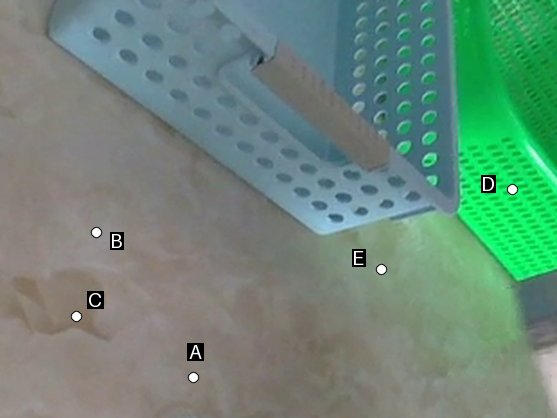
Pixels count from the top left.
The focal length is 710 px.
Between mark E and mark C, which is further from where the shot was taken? Mark E sits farther back.
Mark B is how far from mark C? Around 3.8 centimeters, point to point.
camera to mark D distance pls Somewhere near 50.0 centimeters.
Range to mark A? I'd estimate 30.0 centimeters.
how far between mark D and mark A That's roughly 29.3 centimeters.
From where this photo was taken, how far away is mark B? About 28.5 centimeters from the camera.
